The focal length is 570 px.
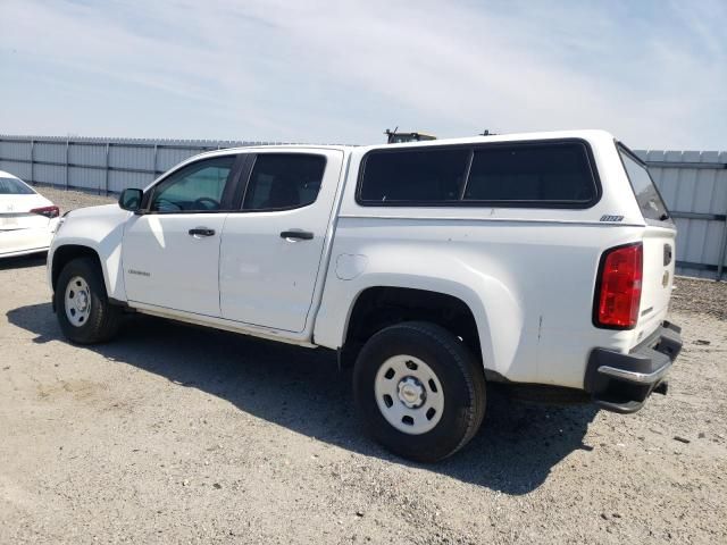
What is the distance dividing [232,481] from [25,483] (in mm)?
1079

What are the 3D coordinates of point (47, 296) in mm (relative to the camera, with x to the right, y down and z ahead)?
(-4011, 310, 7270)

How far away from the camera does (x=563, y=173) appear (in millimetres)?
3127

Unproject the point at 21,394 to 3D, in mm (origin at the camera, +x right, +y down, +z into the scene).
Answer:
(-2508, 894, 4199)

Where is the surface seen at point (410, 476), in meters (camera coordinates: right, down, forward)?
(0.27, 1.18, 3.31)

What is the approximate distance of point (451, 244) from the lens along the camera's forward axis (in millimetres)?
3330

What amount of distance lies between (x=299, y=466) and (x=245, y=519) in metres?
0.59

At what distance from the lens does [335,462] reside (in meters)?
3.44

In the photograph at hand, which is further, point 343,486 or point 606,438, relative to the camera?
point 606,438

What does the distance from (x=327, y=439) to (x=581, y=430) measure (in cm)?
179

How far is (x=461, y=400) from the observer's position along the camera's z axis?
3242 mm

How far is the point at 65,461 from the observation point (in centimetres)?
329

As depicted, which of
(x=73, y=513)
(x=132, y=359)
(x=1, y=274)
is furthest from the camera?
(x=1, y=274)

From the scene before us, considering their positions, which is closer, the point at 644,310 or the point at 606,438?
the point at 644,310

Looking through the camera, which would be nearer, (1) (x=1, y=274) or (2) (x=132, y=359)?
(2) (x=132, y=359)

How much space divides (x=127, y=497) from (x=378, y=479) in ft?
4.39

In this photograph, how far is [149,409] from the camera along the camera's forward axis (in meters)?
4.04

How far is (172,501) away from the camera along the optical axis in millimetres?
2951

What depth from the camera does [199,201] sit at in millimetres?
4773

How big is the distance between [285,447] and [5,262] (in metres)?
8.14

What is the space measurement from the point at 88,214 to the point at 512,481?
4431 millimetres

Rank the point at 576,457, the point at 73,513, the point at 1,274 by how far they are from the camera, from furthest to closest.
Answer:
the point at 1,274
the point at 576,457
the point at 73,513

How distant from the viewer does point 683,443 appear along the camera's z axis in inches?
152
